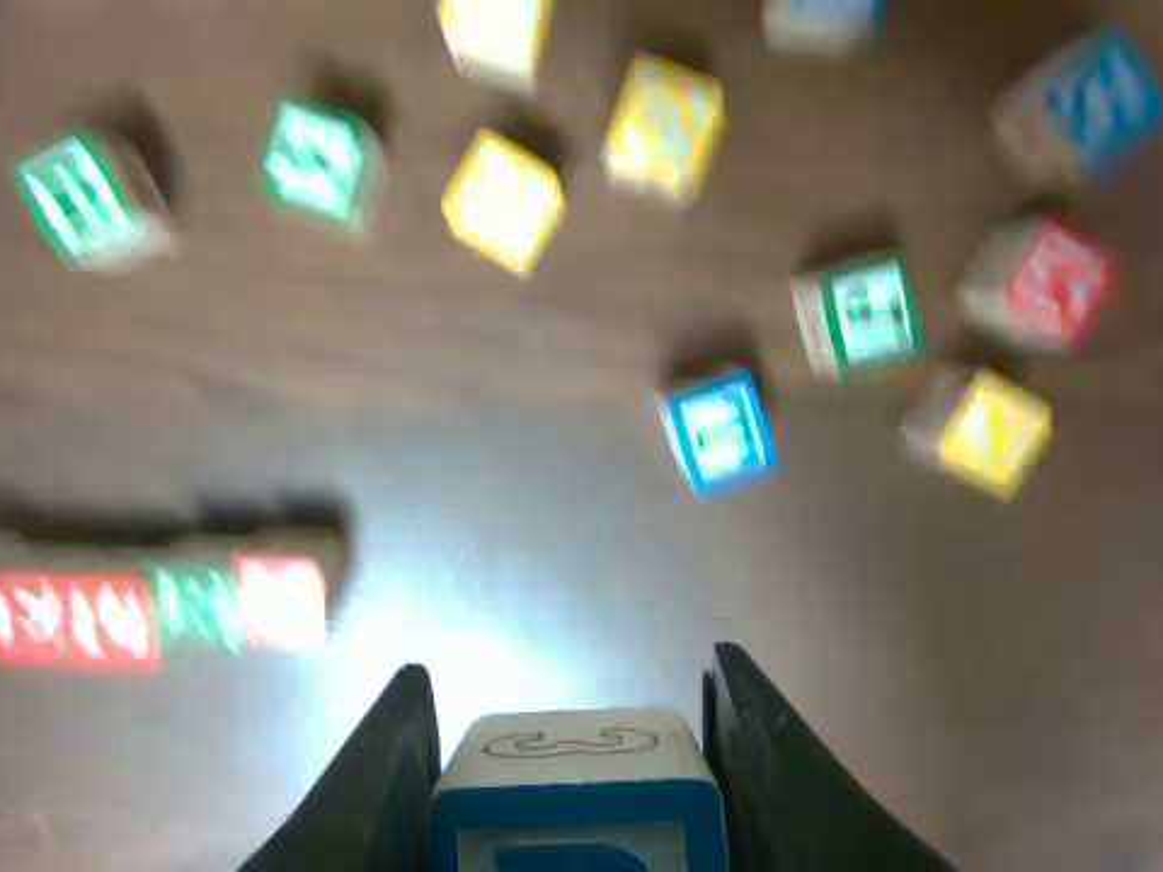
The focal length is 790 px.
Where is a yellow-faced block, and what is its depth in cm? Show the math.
Location: (997, 434)
Opposite edges: (969, 481), (1022, 389)
Apparent size = √((1022 - 969)² + (481 - 389)²) = 106 px
Actual size ≈ 3.6 cm
Distance = focal length × actual size / apparent size = 790 × 3.6 / 106 = 26.8 cm
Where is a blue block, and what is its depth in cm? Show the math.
Location: (715, 420)
Opposite edges: (677, 448), (766, 419)
Apparent size = √((766 - 677)² + (448 - 419)²) = 94 px
Actual size ≈ 3.2 cm
Distance = focal length × actual size / apparent size = 790 × 3.2 / 94 = 26.9 cm
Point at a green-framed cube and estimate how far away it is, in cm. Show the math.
Location: (323, 161)
Opposite edges: (307, 213), (341, 110)
Apparent size = √((341 - 307)² + (213 - 110)²) = 108 px
Actual size ≈ 3.4 cm
Distance = focal length × actual size / apparent size = 790 × 3.4 / 108 = 24.9 cm
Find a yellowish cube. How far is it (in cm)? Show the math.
Location: (505, 207)
Opposite edges: (475, 250), (533, 155)
Apparent size = √((533 - 475)² + (250 - 155)²) = 111 px
Actual size ≈ 3.5 cm
Distance = focal length × actual size / apparent size = 790 × 3.5 / 111 = 24.9 cm
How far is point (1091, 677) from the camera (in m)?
0.32
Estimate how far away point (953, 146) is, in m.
0.28
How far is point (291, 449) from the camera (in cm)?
29.7
